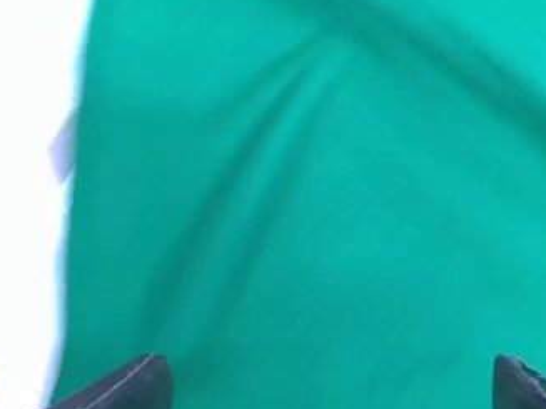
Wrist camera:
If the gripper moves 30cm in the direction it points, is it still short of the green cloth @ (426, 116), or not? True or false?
False
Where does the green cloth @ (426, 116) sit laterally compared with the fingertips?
Estimate: 3.4cm to the right.
